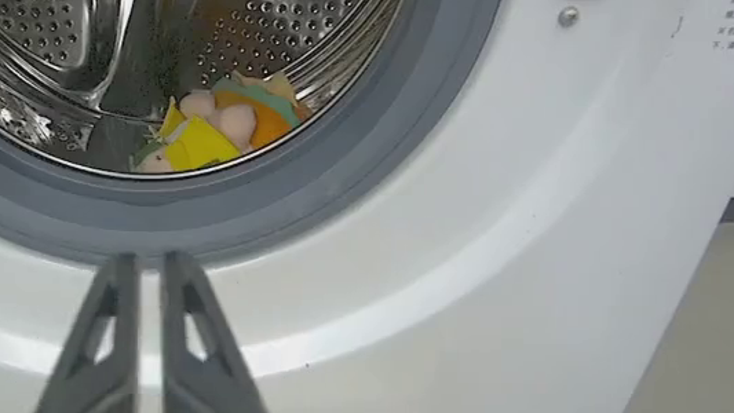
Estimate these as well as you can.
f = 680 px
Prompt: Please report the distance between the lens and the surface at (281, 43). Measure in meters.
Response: I'd estimate 0.712 meters.

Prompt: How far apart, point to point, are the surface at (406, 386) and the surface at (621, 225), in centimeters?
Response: 15.4 centimeters or so.

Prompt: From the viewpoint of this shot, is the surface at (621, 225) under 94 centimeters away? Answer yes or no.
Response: yes

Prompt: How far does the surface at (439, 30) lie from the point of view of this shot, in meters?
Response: I'd say 0.345 meters.

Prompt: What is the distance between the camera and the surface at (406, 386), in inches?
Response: Around 17.6 inches.

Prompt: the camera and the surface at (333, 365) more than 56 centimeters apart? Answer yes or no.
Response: no

